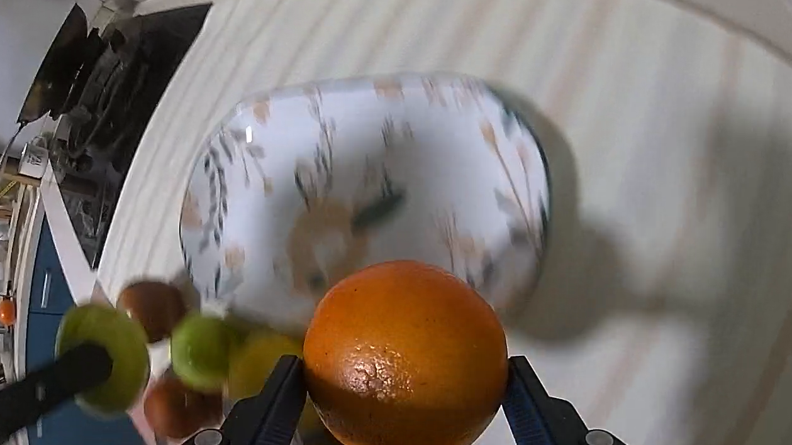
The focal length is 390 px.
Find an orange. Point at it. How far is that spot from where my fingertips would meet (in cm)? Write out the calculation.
Where the fingertips would meet: pixel (405, 370), depth ≈ 12.9 cm
Orange: pixel (402, 347), depth ≈ 10.0 cm
Forward = object depth - fingertip depth = 10.0 - 12.9 = -2.9 cm
Right of the fingertips ≈ -0.1 cm
Down from the fingertips ≈ -1.5 cm
Distance = √(forward² + right² + down²) = √((-2.9)² + (-0.1)² + (-1.5)²) = 3.3 cm
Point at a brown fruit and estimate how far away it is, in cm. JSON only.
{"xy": [154, 305], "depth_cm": 27.5}
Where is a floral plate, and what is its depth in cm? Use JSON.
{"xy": [318, 182], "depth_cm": 25.6}
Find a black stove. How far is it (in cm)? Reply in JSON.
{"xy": [126, 69], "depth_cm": 37.5}
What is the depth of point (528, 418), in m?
0.098
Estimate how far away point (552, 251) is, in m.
0.196
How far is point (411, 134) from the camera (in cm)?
22.8
